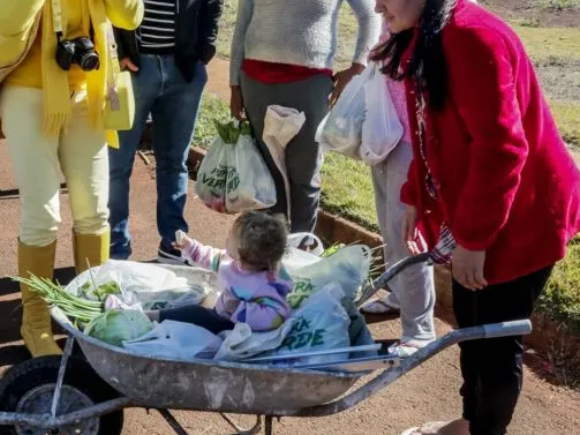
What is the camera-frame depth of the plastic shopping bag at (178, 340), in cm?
260.2
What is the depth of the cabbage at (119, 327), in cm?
265.4
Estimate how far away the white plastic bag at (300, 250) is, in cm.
329.9
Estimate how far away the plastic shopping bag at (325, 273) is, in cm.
303.7
